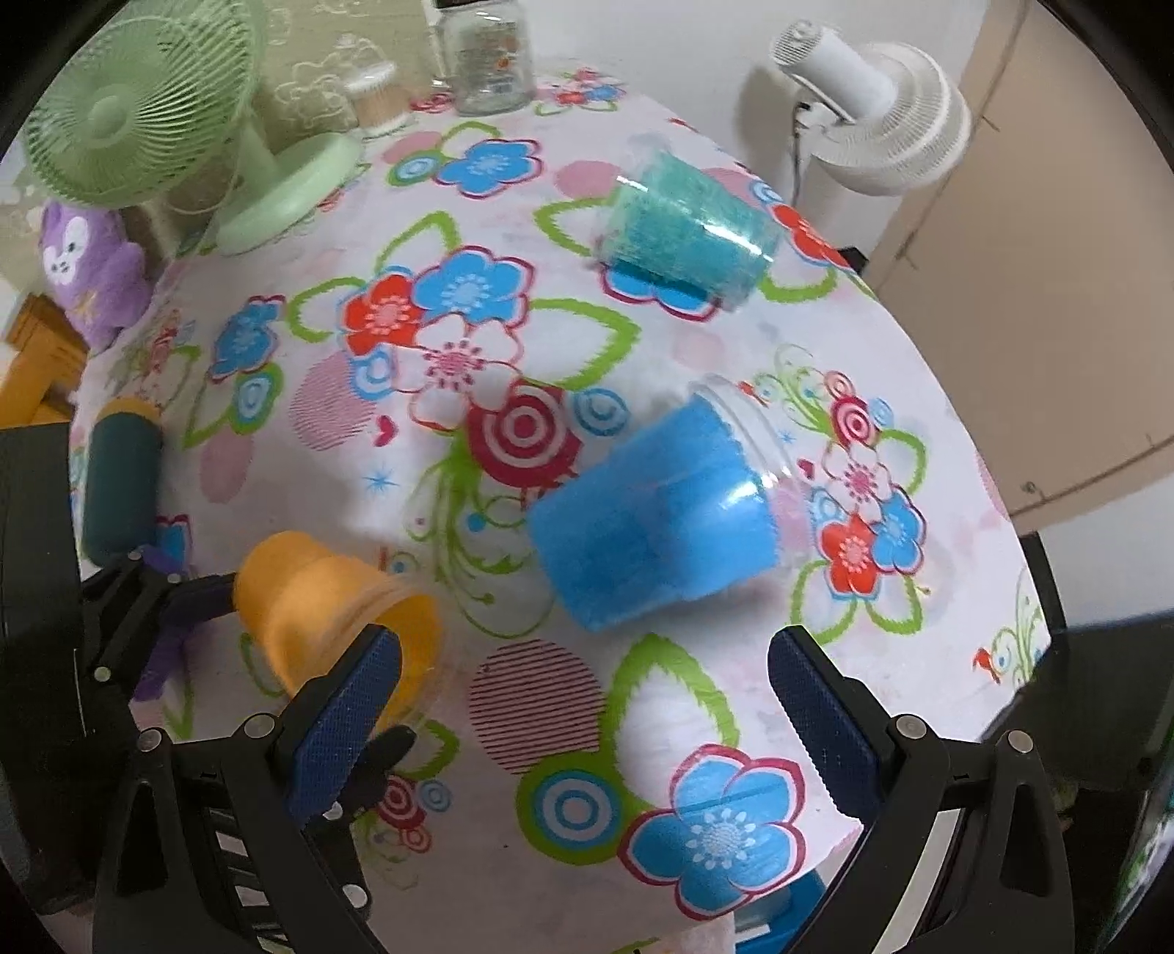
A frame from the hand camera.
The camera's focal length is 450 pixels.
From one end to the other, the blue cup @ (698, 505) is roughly 0.08 m.
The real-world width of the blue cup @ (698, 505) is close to 0.06 m.
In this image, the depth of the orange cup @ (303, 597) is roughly 0.13 m.
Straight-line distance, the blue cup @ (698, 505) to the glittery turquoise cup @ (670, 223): 0.14 m.
